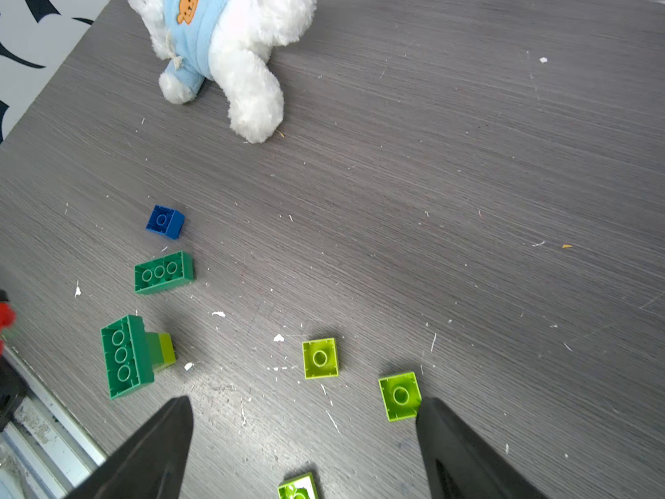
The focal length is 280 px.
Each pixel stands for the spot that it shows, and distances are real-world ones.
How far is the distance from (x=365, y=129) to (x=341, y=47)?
0.439 ft

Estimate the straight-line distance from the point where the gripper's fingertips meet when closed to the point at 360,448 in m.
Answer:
0.205

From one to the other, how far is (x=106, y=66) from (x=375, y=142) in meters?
0.490

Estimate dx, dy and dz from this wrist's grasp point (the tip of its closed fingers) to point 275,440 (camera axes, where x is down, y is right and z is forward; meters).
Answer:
(0.122, -0.049, 0.173)

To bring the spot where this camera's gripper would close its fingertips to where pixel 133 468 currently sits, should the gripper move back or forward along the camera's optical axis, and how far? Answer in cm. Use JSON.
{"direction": "back", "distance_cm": 3.2}

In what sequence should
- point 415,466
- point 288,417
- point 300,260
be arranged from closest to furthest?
1. point 415,466
2. point 288,417
3. point 300,260

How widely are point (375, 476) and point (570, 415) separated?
16.9 centimetres

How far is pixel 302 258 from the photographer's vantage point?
0.315 meters

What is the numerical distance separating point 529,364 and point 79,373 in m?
0.484

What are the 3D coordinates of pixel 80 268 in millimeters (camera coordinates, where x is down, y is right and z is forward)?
(24, -342, 351)

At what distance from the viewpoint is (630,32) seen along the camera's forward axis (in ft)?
1.131

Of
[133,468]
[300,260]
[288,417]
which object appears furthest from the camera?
[300,260]

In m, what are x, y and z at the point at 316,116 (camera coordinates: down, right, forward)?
(-0.161, -0.023, 0.366)

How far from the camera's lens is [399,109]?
353mm

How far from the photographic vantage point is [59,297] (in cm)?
34.3

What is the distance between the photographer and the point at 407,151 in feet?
1.101

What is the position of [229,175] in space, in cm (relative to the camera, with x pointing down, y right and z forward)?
(-9.1, -13.7, 35.8)

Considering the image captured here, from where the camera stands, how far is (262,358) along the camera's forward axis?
29.0 cm

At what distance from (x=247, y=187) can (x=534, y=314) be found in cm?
33.0

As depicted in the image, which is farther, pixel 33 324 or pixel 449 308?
pixel 33 324

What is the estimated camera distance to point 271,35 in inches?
11.89

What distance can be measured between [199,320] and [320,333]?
142 mm

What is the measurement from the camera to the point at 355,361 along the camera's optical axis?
0.279m

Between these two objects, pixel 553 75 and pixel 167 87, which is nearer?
pixel 553 75

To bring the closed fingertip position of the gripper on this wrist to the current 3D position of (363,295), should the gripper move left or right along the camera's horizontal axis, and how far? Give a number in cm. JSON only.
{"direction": "right", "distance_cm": 3.8}

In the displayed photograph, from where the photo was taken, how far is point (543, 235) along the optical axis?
0.960 feet
